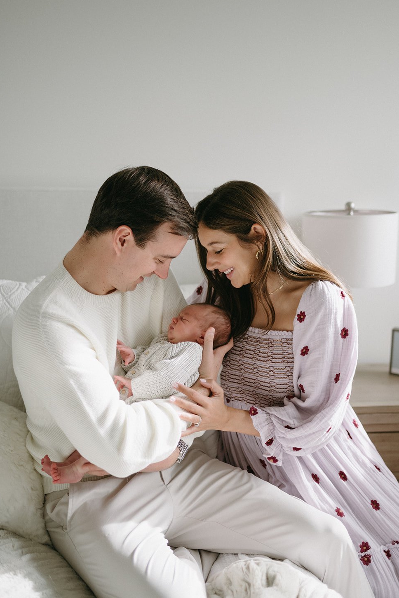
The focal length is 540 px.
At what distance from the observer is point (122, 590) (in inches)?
45.5

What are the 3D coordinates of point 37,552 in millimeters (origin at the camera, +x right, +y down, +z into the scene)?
(-375, 588, 1258)

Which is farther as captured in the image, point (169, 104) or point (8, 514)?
point (169, 104)

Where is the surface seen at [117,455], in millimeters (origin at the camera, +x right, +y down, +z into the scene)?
(-176, 334, 1159)

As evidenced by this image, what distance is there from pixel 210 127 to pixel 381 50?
2.73ft

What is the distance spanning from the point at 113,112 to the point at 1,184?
0.53m

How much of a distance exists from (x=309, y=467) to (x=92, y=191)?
1318 millimetres

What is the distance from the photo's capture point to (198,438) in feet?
5.38

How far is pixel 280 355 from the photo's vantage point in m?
1.51

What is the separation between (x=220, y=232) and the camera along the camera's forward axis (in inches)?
56.8

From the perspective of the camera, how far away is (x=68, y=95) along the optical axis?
2122mm

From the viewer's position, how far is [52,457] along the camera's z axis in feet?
4.46

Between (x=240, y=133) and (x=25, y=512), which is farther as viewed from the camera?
(x=240, y=133)

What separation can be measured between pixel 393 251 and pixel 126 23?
141cm

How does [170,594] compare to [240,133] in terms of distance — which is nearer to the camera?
[170,594]

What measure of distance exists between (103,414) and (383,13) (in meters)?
2.11

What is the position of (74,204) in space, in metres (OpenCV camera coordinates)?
(-0.49, -0.37, 2.13)

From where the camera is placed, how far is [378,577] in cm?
139

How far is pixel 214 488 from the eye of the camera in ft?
4.60

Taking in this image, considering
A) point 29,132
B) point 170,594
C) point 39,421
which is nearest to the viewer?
point 170,594

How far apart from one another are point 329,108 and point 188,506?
5.87ft

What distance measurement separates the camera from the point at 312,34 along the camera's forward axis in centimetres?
227

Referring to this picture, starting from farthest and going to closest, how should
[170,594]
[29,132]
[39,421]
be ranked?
[29,132] → [39,421] → [170,594]
